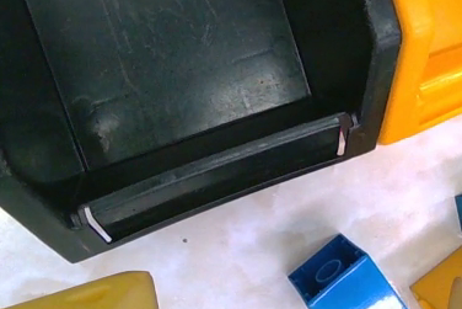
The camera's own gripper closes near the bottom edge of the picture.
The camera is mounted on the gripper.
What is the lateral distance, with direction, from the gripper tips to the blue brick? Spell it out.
Twenty-one millimetres right.
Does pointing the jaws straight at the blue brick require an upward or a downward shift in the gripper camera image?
Down.
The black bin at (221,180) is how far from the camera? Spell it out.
One hundred seventy-three millimetres.
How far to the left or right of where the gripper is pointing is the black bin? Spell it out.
Twenty-nine millimetres left.
